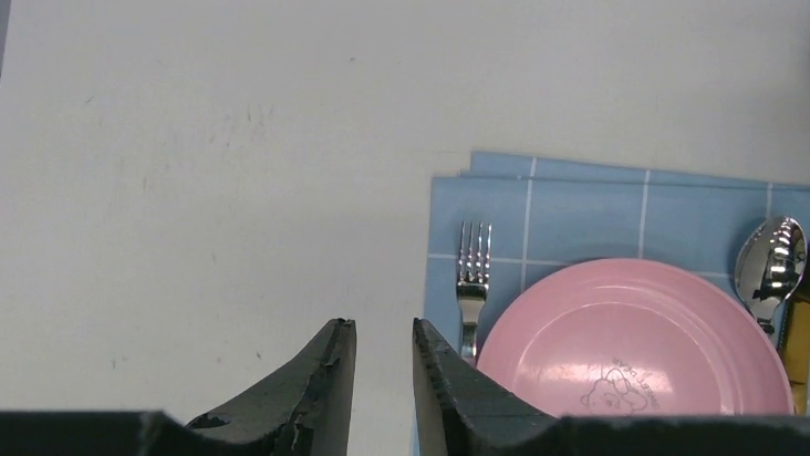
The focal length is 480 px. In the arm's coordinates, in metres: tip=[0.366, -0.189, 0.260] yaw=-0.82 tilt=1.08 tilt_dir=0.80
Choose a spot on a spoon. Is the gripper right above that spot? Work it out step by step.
Spoon: at (772, 254)
Going straight down, the gripper lands at: (429, 320)
Error right in the image: about 0.233 m
Error up in the image: about 0.041 m
Image right, in the arm's axes = (cos(yaw), sin(yaw)) = (cos(-0.82), sin(-0.82)) = (0.682, -0.731)
Image up, in the arm's axes = (-sin(yaw), cos(yaw)) = (0.731, 0.682)
Move = error right * image right + error up * image up = 0.233 * (0.682, -0.731) + 0.041 * (0.731, 0.682) = (0.189, -0.142) m
Target = tip + move = (0.366, -0.189) + (0.189, -0.142) = (0.555, -0.331) m
Distance to move = sqrt(0.189^2 + (-0.142)^2) = 0.236 m
Lined up (within 0.02 m)? 0.236 >= 0.02, so no
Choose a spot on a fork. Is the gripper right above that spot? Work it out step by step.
Fork: at (476, 240)
Going straight down, the gripper lands at: (429, 320)
Error right in the image: about 0.037 m
Error up in the image: about 0.061 m
Image right, in the arm's axes = (cos(yaw), sin(yaw)) = (cos(-0.82), sin(-0.82)) = (0.682, -0.731)
Image up, in the arm's axes = (-sin(yaw), cos(yaw)) = (0.731, 0.682)
Move = error right * image right + error up * image up = 0.037 * (0.682, -0.731) + 0.061 * (0.731, 0.682) = (0.070, 0.015) m
Target = tip + move = (0.366, -0.189) + (0.070, 0.015) = (0.436, -0.174) m
Distance to move = sqrt(0.070^2 + 0.015^2) = 0.072 m
Lined up (within 0.02 m)? 0.072 >= 0.02, so no
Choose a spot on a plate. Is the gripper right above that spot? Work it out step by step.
Plate: at (623, 340)
Going straight down, the gripper lands at: (429, 320)
Error right in the image: about 0.140 m
Error up in the image: about -0.016 m
Image right, in the arm's axes = (cos(yaw), sin(yaw)) = (cos(-0.82), sin(-0.82)) = (0.682, -0.731)
Image up, in the arm's axes = (-sin(yaw), cos(yaw)) = (0.731, 0.682)
Move = error right * image right + error up * image up = 0.140 * (0.682, -0.731) + (-0.016) * (0.731, 0.682) = (0.084, -0.113) m
Target = tip + move = (0.366, -0.189) + (0.084, -0.113) = (0.450, -0.302) m
Distance to move = sqrt(0.084^2 + (-0.113)^2) = 0.141 m
Lined up (within 0.02 m)? 0.141 >= 0.02, so no
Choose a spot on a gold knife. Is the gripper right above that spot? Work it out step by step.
Gold knife: at (799, 327)
Going straight down, the gripper lands at: (429, 320)
Error right in the image: about 0.257 m
Error up in the image: about -0.009 m
Image right, in the arm's axes = (cos(yaw), sin(yaw)) = (cos(-0.82), sin(-0.82)) = (0.682, -0.731)
Image up, in the arm's axes = (-sin(yaw), cos(yaw)) = (0.731, 0.682)
Move = error right * image right + error up * image up = 0.257 * (0.682, -0.731) + (-0.009) * (0.731, 0.682) = (0.169, -0.194) m
Target = tip + move = (0.366, -0.189) + (0.169, -0.194) = (0.535, -0.383) m
Distance to move = sqrt(0.169^2 + (-0.194)^2) = 0.257 m
Lined up (within 0.02 m)? 0.257 >= 0.02, so no
